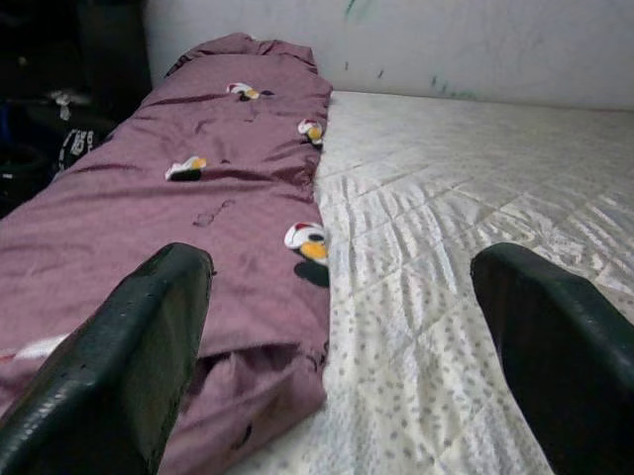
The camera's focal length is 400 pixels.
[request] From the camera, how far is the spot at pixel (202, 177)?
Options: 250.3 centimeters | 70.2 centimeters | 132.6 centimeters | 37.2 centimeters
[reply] 70.2 centimeters
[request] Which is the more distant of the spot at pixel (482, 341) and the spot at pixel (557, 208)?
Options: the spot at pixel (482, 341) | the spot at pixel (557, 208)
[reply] the spot at pixel (557, 208)
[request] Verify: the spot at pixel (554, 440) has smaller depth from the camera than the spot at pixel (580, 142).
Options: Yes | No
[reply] Yes
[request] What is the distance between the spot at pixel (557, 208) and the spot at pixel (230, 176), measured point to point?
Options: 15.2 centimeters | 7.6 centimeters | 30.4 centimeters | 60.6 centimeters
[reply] 60.6 centimeters
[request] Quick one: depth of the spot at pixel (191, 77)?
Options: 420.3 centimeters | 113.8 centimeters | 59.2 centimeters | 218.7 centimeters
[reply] 113.8 centimeters
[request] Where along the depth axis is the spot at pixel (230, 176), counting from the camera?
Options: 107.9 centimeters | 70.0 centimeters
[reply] 70.0 centimeters
